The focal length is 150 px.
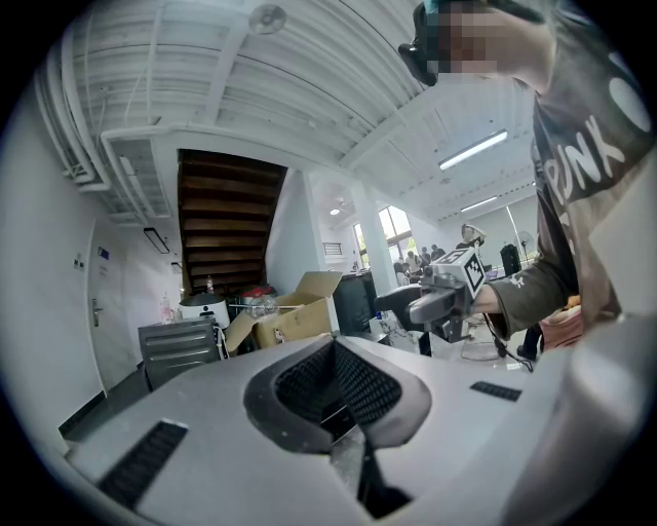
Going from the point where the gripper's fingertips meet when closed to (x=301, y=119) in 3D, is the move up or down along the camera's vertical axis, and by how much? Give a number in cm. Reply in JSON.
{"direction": "up", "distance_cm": 154.4}

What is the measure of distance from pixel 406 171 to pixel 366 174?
2.529 feet

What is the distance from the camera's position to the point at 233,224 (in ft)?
6.391

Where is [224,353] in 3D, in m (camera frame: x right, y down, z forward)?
(-0.718, 0.626, 0.843)

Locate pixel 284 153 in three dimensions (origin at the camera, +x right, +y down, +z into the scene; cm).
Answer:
(-48.3, -116.6, 143.0)

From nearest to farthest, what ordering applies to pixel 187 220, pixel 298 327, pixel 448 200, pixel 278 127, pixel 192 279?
pixel 298 327 < pixel 278 127 < pixel 187 220 < pixel 192 279 < pixel 448 200

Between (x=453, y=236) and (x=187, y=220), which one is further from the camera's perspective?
(x=453, y=236)

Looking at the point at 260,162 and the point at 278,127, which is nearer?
the point at 278,127

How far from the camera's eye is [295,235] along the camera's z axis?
1910mm

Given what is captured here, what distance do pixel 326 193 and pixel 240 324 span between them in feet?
8.864

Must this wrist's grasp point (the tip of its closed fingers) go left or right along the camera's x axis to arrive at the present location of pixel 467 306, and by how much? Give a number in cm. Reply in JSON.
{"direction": "right", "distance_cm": 21.1}

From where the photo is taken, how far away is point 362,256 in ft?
15.585

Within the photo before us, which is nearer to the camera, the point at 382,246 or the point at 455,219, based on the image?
the point at 382,246

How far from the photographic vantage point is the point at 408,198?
3.364 metres

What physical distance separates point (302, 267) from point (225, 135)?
5.241ft

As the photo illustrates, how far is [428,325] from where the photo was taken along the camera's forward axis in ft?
0.830

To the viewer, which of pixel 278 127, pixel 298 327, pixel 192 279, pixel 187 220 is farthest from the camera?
pixel 192 279

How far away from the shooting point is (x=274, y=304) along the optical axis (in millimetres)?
1155

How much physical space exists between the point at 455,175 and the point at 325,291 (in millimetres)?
3644

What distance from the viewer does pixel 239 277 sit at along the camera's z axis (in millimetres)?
2605

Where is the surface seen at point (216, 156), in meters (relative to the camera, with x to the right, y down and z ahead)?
(-1.272, -1.181, 1.301)

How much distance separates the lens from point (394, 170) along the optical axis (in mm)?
2329

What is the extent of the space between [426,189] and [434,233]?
9.738 ft

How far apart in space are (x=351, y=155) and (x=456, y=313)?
2.223m

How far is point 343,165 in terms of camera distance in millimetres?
1934

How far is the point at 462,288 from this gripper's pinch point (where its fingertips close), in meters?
0.216

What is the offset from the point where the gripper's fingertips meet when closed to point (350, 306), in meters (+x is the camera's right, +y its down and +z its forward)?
(0.231, 0.465, 1.638)
